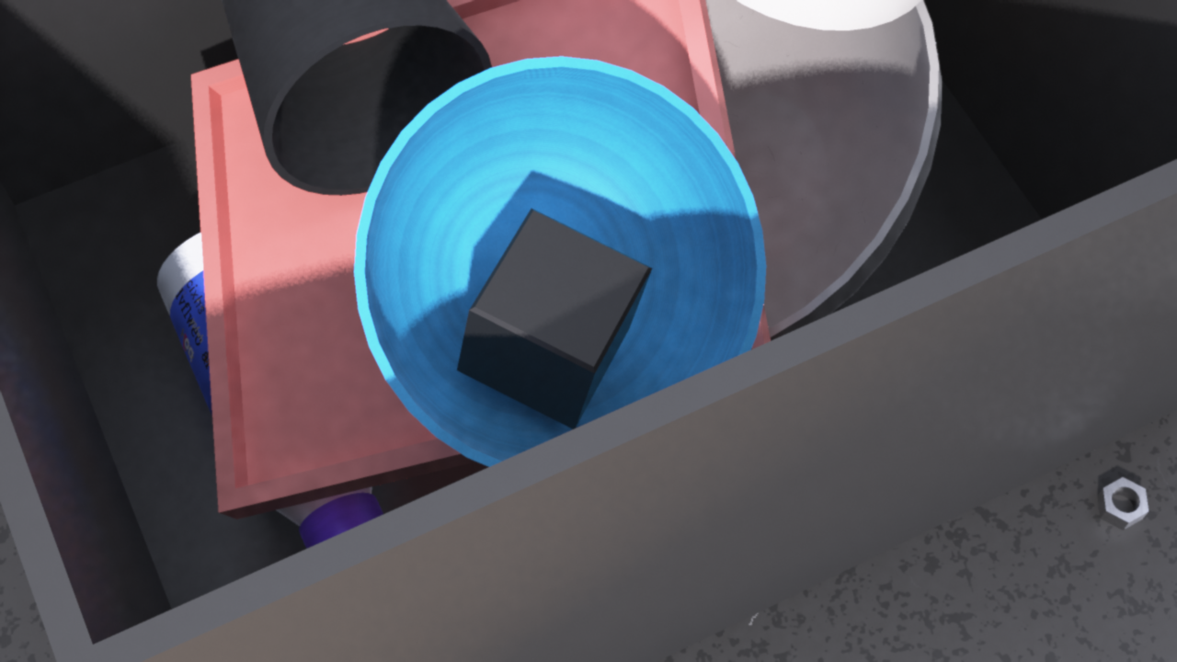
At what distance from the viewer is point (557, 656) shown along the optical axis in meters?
0.55

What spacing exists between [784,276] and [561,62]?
0.16m

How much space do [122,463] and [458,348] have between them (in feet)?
0.60

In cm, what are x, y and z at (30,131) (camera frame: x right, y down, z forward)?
(-22.2, -8.0, 67.0)

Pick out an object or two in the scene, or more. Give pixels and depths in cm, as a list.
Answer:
- bowl (583, 176): 54.8 cm
- nut (1130, 494): 64.4 cm

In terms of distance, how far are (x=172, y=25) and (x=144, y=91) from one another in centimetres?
3.8

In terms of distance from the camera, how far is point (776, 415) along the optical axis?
0.45 metres

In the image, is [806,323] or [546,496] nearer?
[546,496]

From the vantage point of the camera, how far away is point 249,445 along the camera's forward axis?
596 millimetres

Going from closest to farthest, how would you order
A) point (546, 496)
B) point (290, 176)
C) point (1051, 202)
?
point (546, 496) < point (290, 176) < point (1051, 202)

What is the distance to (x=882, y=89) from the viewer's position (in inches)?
24.50

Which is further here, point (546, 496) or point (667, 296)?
point (667, 296)

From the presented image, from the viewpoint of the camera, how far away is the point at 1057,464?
0.65 meters

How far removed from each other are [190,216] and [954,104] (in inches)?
12.94

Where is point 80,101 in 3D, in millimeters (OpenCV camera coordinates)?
(-202, -91, 669)

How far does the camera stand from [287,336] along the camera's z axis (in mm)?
604

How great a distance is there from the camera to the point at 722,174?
523 mm

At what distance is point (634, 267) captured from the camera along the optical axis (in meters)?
0.51
